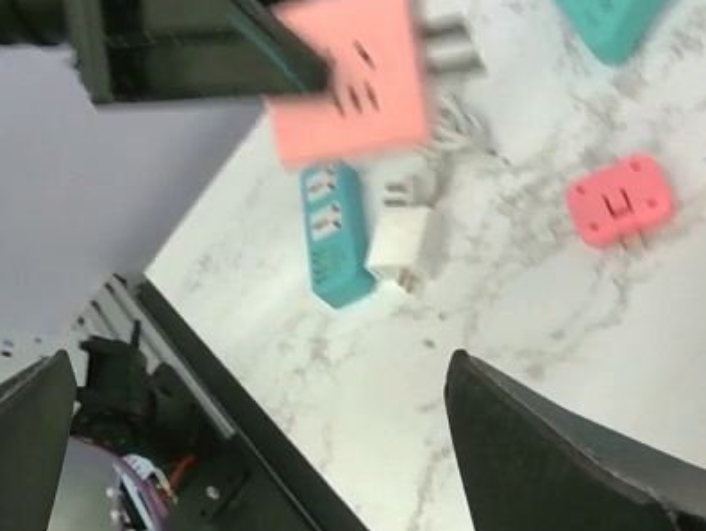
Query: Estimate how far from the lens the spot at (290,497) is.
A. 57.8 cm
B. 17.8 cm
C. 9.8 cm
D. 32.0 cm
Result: A
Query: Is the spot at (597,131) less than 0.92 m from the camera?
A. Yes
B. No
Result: A
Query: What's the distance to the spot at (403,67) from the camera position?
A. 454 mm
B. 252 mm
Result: B
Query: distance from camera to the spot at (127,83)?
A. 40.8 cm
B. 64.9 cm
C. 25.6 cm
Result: C
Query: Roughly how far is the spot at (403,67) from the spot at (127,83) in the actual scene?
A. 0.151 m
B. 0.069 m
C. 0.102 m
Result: C
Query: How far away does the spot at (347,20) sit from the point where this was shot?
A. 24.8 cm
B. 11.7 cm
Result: A
